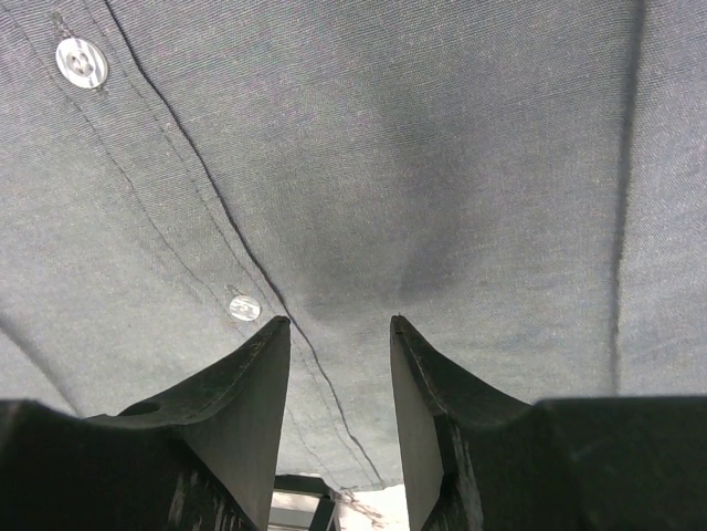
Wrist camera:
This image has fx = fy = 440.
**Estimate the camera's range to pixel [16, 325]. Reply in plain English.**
19.3 centimeters.

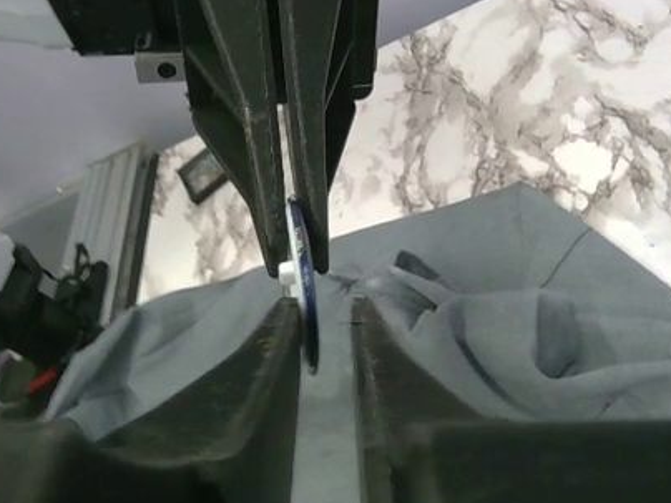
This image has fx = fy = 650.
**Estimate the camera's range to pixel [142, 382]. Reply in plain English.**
57.7 centimeters.

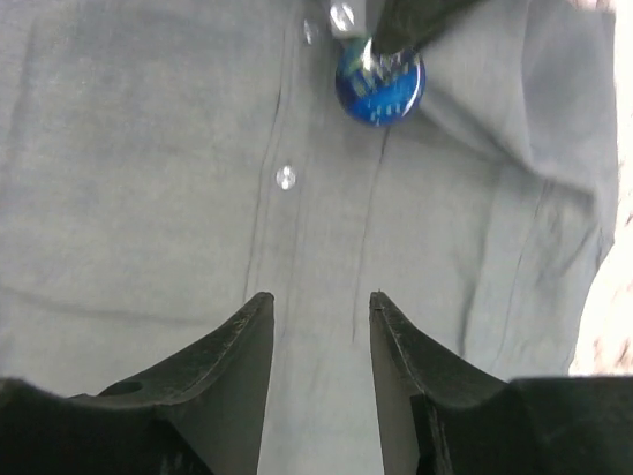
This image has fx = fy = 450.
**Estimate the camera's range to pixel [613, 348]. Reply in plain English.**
32.6 centimeters.

